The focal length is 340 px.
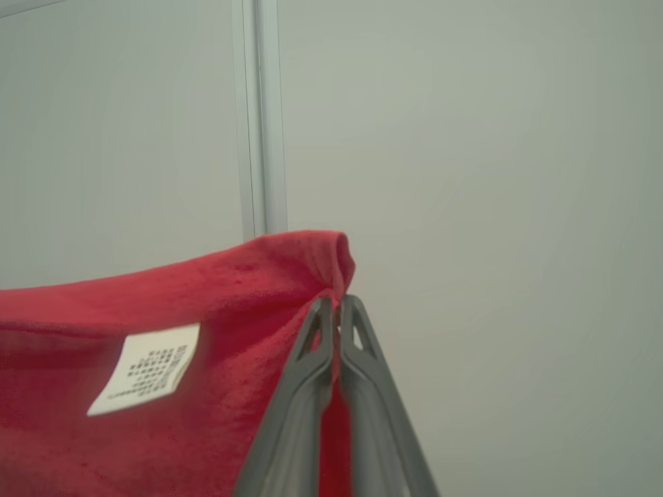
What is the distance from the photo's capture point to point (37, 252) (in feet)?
2.008

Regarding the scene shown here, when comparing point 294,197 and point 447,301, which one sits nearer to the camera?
point 447,301

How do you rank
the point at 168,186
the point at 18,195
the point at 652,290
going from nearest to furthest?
the point at 652,290 < the point at 168,186 < the point at 18,195

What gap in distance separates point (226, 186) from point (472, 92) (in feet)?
1.262

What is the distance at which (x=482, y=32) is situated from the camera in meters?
0.480

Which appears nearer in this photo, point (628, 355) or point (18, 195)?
point (628, 355)

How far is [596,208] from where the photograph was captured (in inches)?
17.48

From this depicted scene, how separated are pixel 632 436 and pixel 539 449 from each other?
0.121 metres

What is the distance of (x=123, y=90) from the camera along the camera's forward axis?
0.591m

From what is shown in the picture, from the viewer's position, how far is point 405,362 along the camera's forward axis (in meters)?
0.480

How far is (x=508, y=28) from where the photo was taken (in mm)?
473

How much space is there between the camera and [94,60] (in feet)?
1.976

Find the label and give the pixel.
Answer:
(146, 369)

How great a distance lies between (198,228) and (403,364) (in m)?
0.385

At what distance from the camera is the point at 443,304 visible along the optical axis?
0.476 m

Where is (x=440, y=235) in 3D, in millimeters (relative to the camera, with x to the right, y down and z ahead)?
(154, -17, 483)

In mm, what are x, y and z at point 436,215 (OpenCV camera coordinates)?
(147, -47, 485)

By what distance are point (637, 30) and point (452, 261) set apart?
0.378 m
